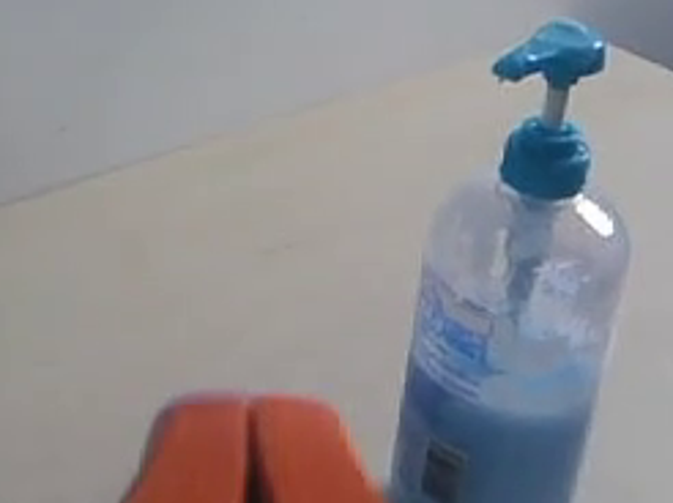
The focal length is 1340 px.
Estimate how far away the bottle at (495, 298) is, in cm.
54.3
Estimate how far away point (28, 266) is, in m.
0.815
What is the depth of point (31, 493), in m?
0.644
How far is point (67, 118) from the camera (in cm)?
88.4
